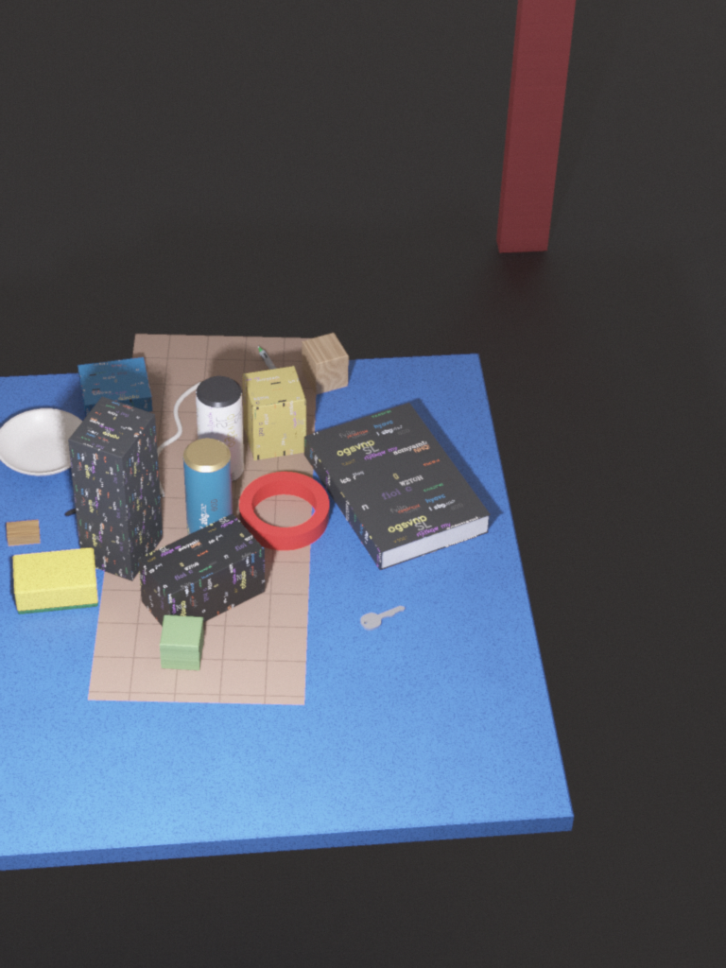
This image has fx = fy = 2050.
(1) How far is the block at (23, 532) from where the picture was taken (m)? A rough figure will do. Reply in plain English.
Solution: That's 2.4 m.
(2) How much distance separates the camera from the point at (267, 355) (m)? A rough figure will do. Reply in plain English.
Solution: 2.6 m from the camera.
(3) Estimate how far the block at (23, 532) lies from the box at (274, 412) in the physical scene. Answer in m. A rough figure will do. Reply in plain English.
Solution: About 0.3 m.
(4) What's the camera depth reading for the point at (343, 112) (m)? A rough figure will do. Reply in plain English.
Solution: Roughly 4.4 m.
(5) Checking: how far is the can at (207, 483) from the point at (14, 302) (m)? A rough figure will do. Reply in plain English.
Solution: I get 1.8 m.
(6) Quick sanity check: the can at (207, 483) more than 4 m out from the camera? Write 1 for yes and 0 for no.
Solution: 0
